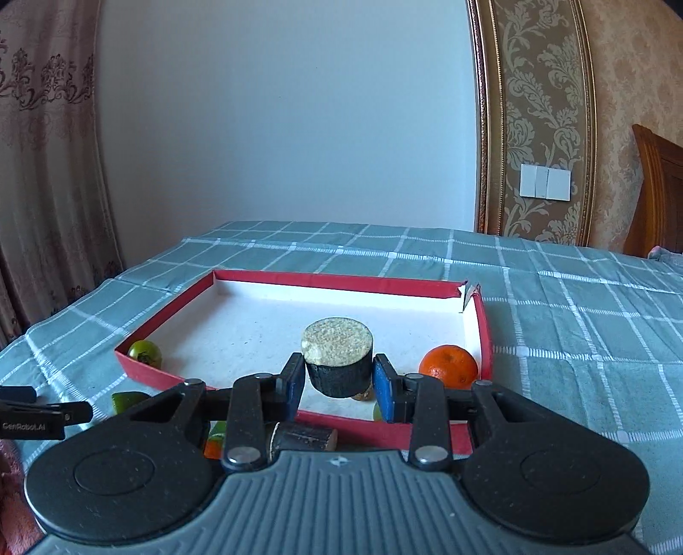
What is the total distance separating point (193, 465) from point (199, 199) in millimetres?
1008

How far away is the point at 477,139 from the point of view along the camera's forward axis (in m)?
0.70

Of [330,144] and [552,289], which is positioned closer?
[552,289]

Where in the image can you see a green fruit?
(145, 354)

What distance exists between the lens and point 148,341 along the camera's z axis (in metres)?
0.26

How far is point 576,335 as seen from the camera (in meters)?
0.27

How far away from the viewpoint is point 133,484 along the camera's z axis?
40 mm

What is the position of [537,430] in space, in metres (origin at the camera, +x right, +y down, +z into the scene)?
(0.045, 0.033, 0.057)

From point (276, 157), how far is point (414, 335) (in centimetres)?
72.5

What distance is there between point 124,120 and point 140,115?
7.5cm

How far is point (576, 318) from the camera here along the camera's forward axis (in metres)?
0.30

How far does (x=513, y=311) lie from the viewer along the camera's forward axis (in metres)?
0.33

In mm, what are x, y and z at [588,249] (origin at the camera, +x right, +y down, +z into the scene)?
(509, -73, 502)

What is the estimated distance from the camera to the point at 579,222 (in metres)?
0.74

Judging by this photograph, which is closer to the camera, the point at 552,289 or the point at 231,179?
the point at 552,289

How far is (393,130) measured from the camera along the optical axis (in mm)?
775

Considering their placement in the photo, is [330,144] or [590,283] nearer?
[590,283]

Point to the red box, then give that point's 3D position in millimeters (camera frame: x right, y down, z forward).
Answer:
(342,280), at (5, -6, 361)

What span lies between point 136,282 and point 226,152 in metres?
0.55
